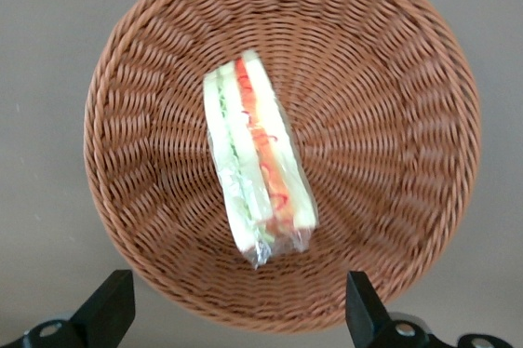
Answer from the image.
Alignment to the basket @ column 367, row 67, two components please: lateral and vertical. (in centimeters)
Just 9.3 cm to the right and 10.6 cm up.

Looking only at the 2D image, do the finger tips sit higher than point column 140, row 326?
Yes.

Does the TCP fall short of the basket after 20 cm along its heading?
No

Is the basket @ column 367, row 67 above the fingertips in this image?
Yes.

